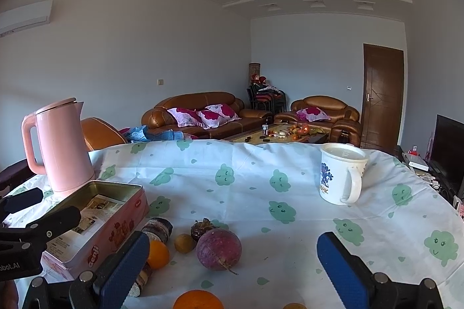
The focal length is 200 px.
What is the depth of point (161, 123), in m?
2.484
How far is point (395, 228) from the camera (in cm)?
24.8
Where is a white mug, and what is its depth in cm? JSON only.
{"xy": [343, 165], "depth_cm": 30.9}
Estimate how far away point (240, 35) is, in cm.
379.5
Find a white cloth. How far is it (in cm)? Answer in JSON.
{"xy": [232, 184], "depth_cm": 42.8}
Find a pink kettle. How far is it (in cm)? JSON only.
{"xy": [67, 167], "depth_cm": 37.1}
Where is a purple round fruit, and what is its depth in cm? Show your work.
Location: (220, 246)
Endpoints: (197, 243), (240, 256)
Size in the image = sqrt((240 - 197)^2 + (256 - 243)^2) = 45 px
Physical size ≈ 5.1 cm
Depth = focal length * physical size / size in the image = 200 * 5.1 / 45 = 22.7 cm
